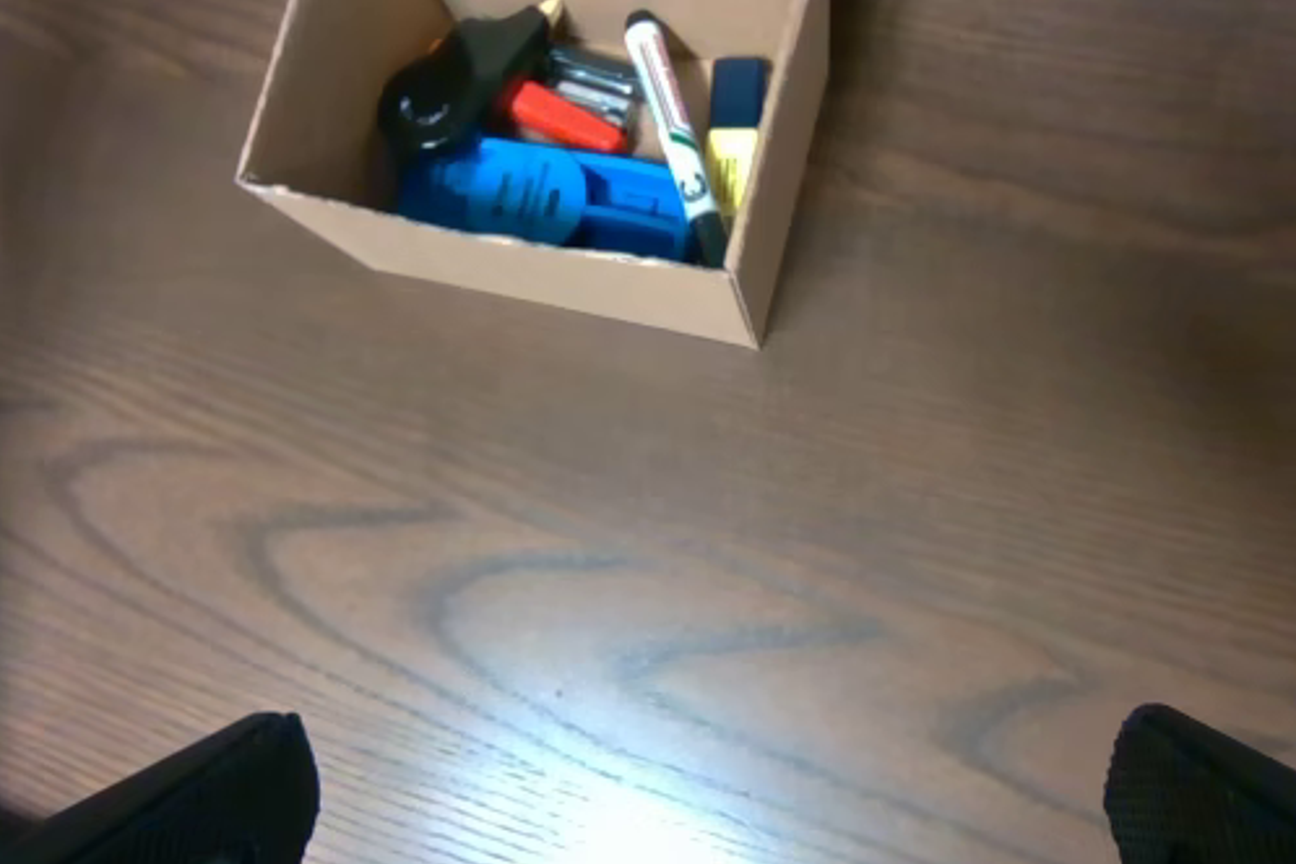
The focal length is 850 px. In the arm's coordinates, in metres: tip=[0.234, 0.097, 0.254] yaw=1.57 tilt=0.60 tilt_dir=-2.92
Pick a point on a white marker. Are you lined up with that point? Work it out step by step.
White marker: at (654, 84)
Spot straight below the gripper: (798, 640)
Gap right in the image ≈ -0.056 m
Gap up in the image ≈ 0.234 m
Image right, in the arm's axes = (cos(yaw), sin(yaw)) = (cos(1.57), sin(1.57)) = (0.001, 1.000)
Image up, in the arm's axes = (-sin(yaw), cos(yaw)) = (-1.000, 0.001)
Move = gap right * image right + gap up * image up = -0.056 * (0.001, 1.000) + 0.234 * (-1.000, 0.001) = (-0.234, -0.056) m
Target = tip + move = (0.234, 0.097) + (-0.234, -0.056) = (0.000, 0.041) m
Distance to move = sqrt((-0.234)^2 + (-0.056)^2) = 0.241 m
Lined up (within 0.02 m)? 0.241 >= 0.02, so no
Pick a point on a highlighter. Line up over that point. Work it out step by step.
Highlighter: at (742, 74)
Spot straight below the gripper: (798, 640)
Gap right in the image ≈ -0.020 m
Gap up in the image ≈ 0.246 m
Image right, in the arm's axes = (cos(yaw), sin(yaw)) = (cos(1.57), sin(1.57)) = (0.001, 1.000)
Image up, in the arm's axes = (-sin(yaw), cos(yaw)) = (-1.000, 0.001)
Move = gap right * image right + gap up * image up = -0.020 * (0.001, 1.000) + 0.246 * (-1.000, 0.001) = (-0.246, -0.020) m
Target = tip + move = (0.234, 0.097) + (-0.246, -0.020) = (-0.012, 0.077) m
Distance to move = sqrt((-0.246)^2 + (-0.020)^2) = 0.247 m
Lined up already (within 0.02 m)? 0.247 >= 0.02, so no
